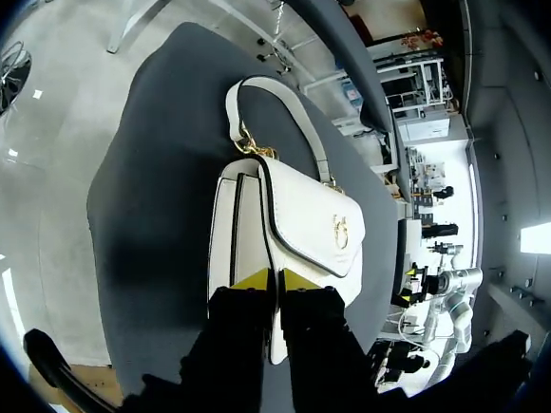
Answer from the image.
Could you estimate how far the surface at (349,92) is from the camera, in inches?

104.5in

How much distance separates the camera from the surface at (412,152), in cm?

462.7cm

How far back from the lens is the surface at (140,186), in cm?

10.9cm

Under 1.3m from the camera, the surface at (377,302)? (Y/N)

Y

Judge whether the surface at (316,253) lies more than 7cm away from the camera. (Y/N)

Y

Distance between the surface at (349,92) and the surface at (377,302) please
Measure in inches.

120.8in

